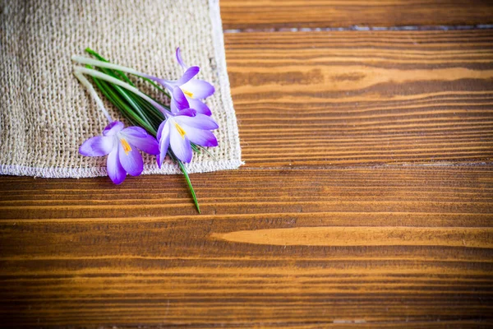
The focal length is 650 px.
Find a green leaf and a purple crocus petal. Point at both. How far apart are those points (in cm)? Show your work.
Green leaf: at (189, 184), depth ≈ 48.9 cm
Purple crocus petal: at (163, 141), depth ≈ 47.2 cm
Difference across the image ≈ 3.7 cm
Depth difference = 48.9 - 47.2 = 1.7 cm
Total distance = √(difference across the image² + depth difference²) = √(3.7² + 1.7²) = 4.1 cm
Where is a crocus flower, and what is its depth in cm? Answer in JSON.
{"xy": [121, 150], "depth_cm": 47.7}
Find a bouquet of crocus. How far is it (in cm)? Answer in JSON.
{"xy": [147, 117], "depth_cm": 49.9}
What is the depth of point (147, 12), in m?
0.546
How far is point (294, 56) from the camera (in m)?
0.556
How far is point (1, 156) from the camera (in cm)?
49.8
